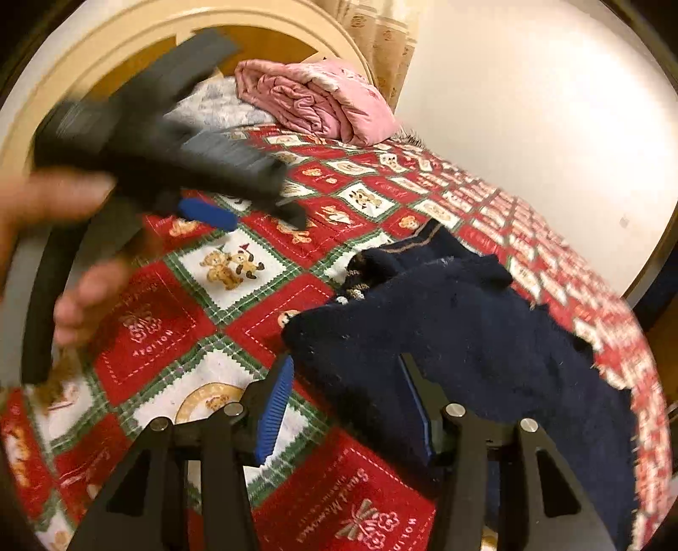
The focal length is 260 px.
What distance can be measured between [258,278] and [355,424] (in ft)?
0.43

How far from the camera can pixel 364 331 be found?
0.15 m

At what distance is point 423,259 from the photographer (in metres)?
0.27

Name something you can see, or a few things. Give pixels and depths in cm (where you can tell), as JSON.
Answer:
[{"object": "pale grey patterned pillow", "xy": [212, 106], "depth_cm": 53.7}, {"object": "cream arched headboard", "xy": [85, 55]}, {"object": "tan-and-white patterned band", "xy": [356, 292]}, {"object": "folded pink quilted blanket", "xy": [322, 102], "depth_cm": 57.8}]

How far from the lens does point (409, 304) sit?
178 millimetres

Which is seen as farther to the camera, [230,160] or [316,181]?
[316,181]

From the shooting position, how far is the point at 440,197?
51.1 cm

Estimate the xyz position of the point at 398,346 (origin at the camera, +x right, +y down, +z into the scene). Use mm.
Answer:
(36, 35, 160)

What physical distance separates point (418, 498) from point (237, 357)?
138 mm

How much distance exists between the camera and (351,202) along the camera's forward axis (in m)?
0.36

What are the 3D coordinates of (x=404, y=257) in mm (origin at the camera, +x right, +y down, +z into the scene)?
(62, -35, 251)

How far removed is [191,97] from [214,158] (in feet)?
2.54

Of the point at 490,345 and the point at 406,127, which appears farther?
the point at 406,127

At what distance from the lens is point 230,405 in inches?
3.01

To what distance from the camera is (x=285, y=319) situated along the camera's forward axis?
0.596 feet

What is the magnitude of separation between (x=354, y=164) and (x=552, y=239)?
870mm

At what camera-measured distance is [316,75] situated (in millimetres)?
529
